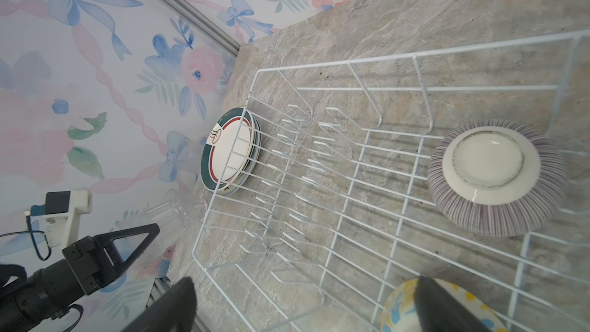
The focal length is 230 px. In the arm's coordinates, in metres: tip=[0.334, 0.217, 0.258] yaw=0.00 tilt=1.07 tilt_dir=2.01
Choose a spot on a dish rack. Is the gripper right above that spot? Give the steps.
Dish rack: pixel (333, 225)
Spot straight below the gripper: (432, 280)
Error right in the picture ≈ -0.129 m
Error up in the picture ≈ 0.074 m
Picture right, in the arm's axes = (cos(yaw), sin(yaw)) = (cos(0.00), sin(0.00)) = (1.000, 0.000)
Picture up, in the arm's axes = (-sin(yaw), cos(yaw)) = (0.000, 1.000)
Move = error right * picture right + error up * picture up = -0.129 * (1.000, 0.000) + 0.074 * (0.000, 1.000) = (-0.129, 0.074) m
Goal = tip + move = (0.334, 0.217) + (-0.129, 0.074) = (0.205, 0.291) m
Length of the move = sqrt((-0.129)^2 + 0.074^2) = 0.149 m
Lined up (within 0.02 m)? 0.149 >= 0.02, so no
